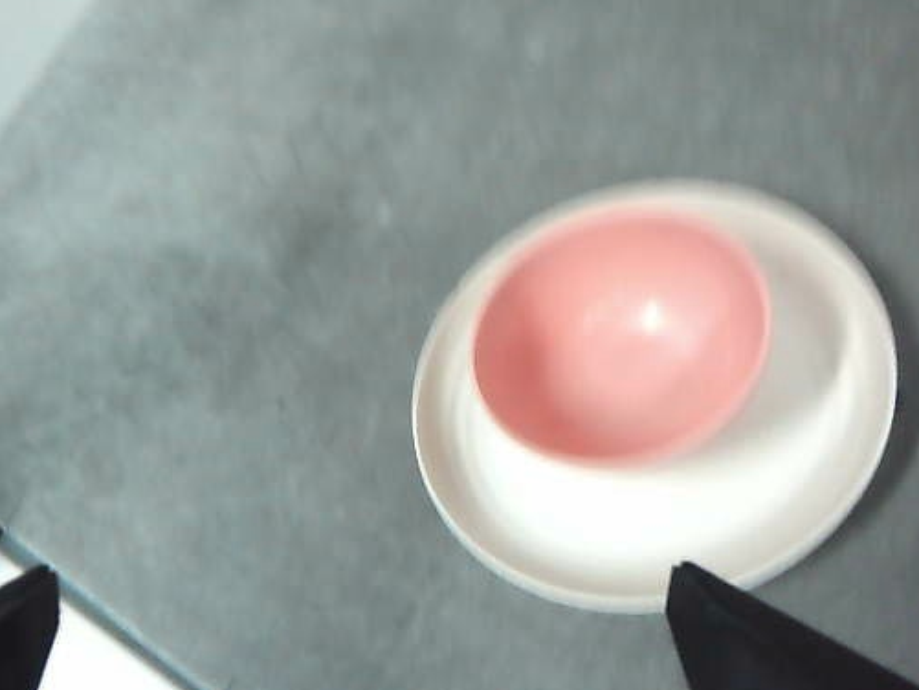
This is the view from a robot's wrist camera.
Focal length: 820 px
will need to grip the bowl, how wide is it
[cm] Reply in plain English.

Side to side, the width of the bowl is about 11.9 cm.

Distance of the bowl seen at column 620, row 329 relative to the plate seen at column 644, row 527? [cm] Reply in plain English.

The straight-line distance between the plate and the bowl is 10.0 cm.

